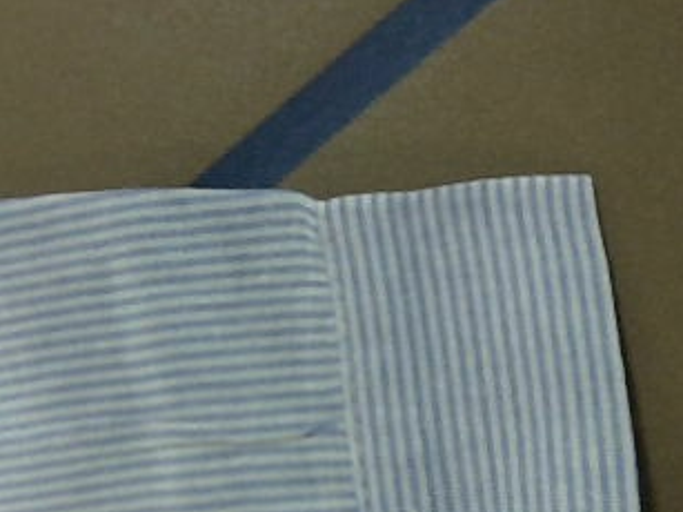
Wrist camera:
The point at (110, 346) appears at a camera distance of 18 cm.
